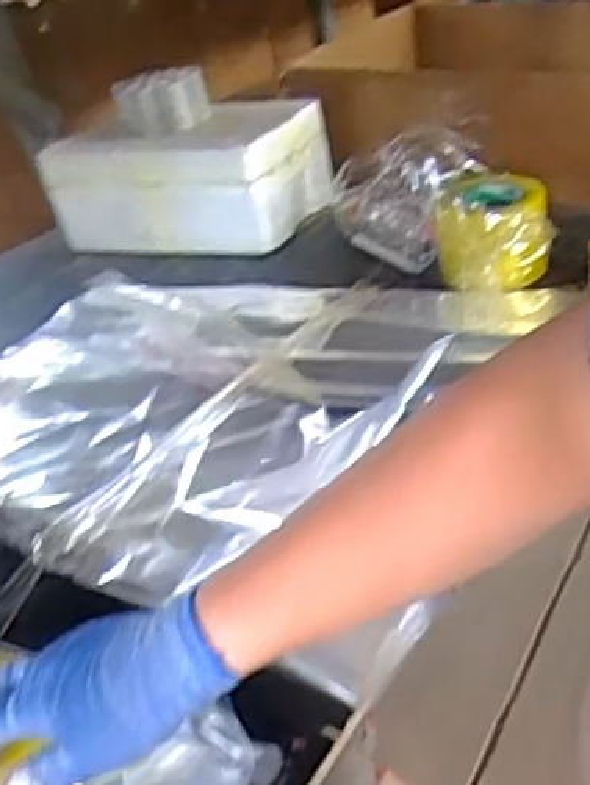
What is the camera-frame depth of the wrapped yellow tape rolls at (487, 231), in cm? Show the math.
Edge pixels: (494, 171), (494, 292)
Real span across the line of sight ≈ 13.6 cm
Span in the image = 292 − 171 = 121 px
Focal length ≈ 880 px
Distance from the camera = focal length × real span / span in the image = 880 × 13.6 / 121 = 98.9 cm
